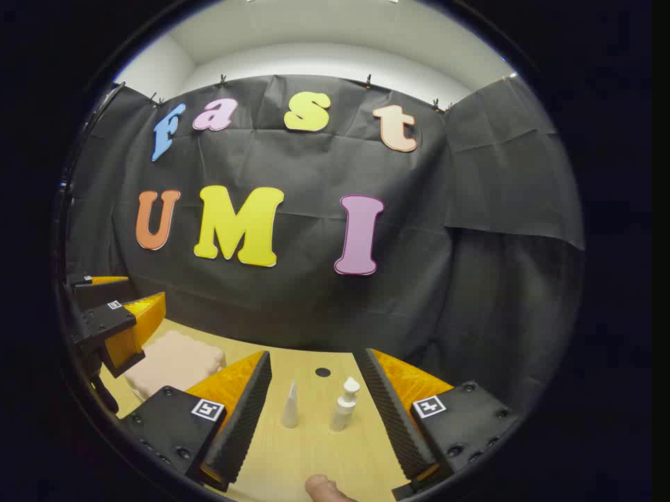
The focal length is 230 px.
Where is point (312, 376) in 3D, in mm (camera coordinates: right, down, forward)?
(-71, 498, 694)

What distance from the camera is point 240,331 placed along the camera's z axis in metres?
0.851

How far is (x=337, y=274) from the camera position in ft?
2.870

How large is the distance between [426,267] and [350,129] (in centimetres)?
75.1

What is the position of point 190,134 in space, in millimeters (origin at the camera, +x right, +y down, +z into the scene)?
(-660, -660, 803)

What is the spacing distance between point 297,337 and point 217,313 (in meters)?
0.364

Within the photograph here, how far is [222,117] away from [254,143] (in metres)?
0.263

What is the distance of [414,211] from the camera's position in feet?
3.057

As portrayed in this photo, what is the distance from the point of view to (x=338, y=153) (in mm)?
869

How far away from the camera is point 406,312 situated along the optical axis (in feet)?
3.002

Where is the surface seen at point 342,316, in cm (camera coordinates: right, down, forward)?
(3.4, 29.7, 89.5)

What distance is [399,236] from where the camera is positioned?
91.9cm

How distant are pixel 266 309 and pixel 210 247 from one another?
36.4cm

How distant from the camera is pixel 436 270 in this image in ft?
3.015

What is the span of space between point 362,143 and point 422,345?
1.060 metres

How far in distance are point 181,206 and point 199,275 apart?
36.0cm

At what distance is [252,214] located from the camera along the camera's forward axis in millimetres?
828

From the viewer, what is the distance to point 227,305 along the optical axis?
0.846 m
